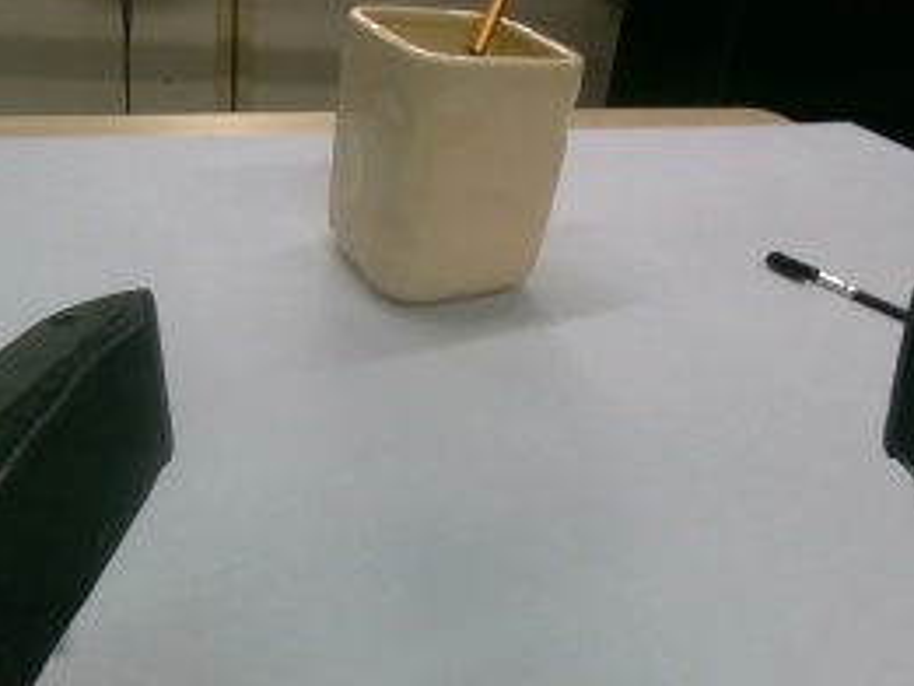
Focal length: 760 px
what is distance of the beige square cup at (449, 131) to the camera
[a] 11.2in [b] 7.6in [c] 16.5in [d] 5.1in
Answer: a
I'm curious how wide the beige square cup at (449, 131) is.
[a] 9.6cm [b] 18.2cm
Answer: a
